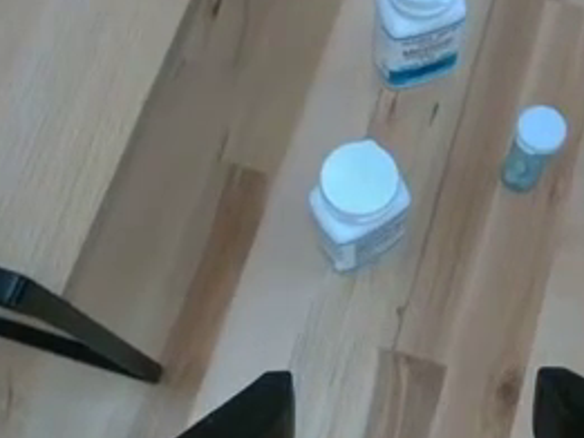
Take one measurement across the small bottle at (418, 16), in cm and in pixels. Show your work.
True size ≈ 5.1 cm
Edges: (376, 14), (465, 19)
Size in pixels = √((465 − 376)² + (19 − 14)²) = 89 px
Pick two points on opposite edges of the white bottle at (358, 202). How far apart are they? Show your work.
True size ≈ 4.9 cm
Edges: (315, 222), (403, 182)
Size in pixels = √((403 − 315)² + (222 − 182)²) = 97 px
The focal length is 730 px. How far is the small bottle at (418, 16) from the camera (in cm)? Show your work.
Depth = focal length × true size ÷ size in pixels = 730 × 5.1 ÷ 89 = 41.8 cm
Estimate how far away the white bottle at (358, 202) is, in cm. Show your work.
Depth = focal length × true size ÷ size in pixels = 730 × 4.9 ÷ 97 = 36.9 cm
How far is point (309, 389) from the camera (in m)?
0.42
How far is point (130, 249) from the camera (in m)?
0.44
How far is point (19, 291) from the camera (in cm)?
24.6
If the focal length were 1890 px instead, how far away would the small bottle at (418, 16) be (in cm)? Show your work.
Depth = focal length × true size ÷ size in pixels = 1890 × 5.1 ÷ 89 = 108.3 cm
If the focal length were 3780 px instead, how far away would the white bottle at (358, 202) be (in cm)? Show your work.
Depth = focal length × true size ÷ size in pixels = 3780 × 4.9 ÷ 97 = 190.9 cm
